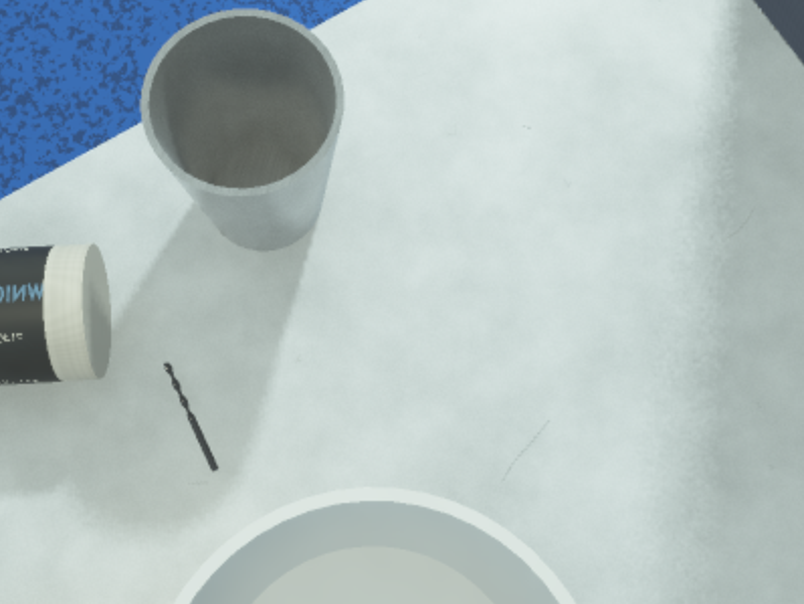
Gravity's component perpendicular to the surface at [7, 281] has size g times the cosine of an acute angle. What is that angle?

14 degrees

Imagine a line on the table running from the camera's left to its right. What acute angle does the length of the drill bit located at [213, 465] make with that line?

63 degrees

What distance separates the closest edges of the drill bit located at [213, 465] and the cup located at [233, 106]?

5.9 centimetres

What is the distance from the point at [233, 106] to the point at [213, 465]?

15.1 centimetres

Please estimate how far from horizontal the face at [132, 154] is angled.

0 degrees

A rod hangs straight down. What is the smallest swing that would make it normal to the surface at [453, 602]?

0 degrees

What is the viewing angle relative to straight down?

15 degrees

